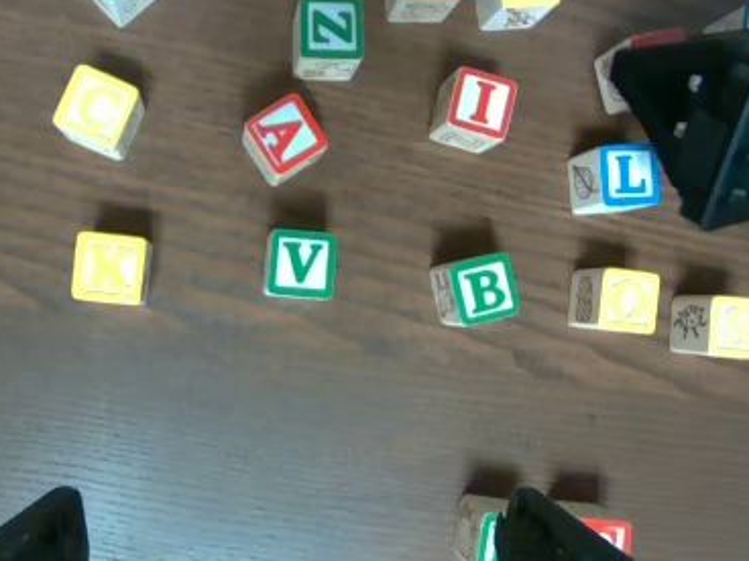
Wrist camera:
How far does the hand need to go straight ahead to be even with the green-faced cube at (x=326, y=27)? Round it. Answer: 26 centimetres.
How far does the hand need to go straight ahead to be even with the wooden block at (x=100, y=108)? Round it. Answer: 23 centimetres.
So is the wooden block at (x=100, y=108) left of the fingers, or right of them? Answer: Left.
What's the horizontal offset of the green-faced cube at (x=326, y=27) from the tool tip in this view? Round it. Answer: 2 centimetres to the right.
Relative to the claw's center line in the wrist camera, how far up or down is the green-faced cube at (x=326, y=27)? Round it. Answer: 5 centimetres up.
